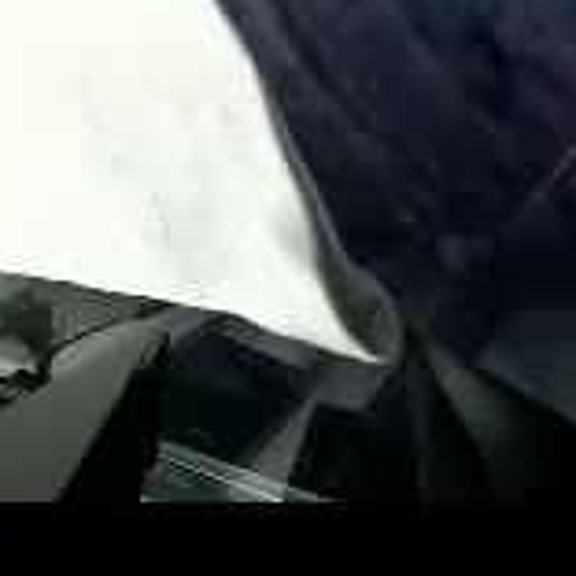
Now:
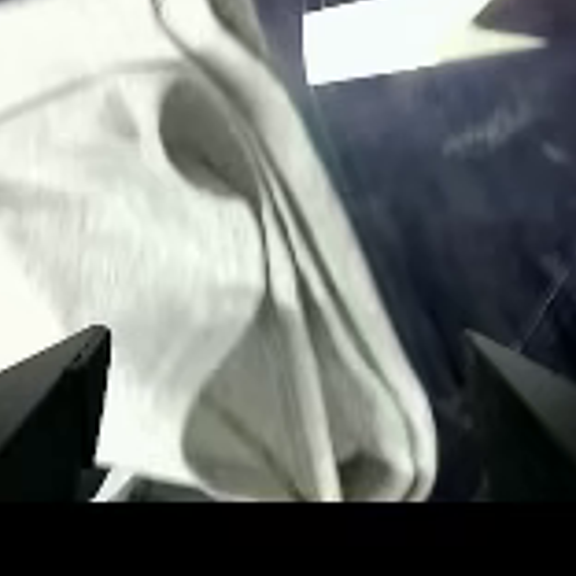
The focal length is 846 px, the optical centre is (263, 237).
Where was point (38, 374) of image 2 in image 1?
on the gripper
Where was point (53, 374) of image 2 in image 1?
on the gripper
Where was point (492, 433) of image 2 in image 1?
on the gripper
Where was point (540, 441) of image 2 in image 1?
on the gripper
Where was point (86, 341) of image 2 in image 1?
on the gripper
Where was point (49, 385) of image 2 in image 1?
on the gripper
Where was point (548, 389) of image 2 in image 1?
on the gripper
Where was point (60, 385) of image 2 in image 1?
on the gripper
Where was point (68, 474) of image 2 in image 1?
on the gripper
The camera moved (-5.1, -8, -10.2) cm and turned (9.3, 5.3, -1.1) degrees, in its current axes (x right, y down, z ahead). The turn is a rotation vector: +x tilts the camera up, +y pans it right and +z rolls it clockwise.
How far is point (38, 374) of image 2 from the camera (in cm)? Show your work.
Same point in image 1: it moves with the camera, so can't triangulate
Depth by eye ≈ 13.6 cm
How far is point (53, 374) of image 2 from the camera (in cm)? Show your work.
Same point in image 1: it moves with the camera, so can't triangulate
Depth by eye ≈ 13.7 cm
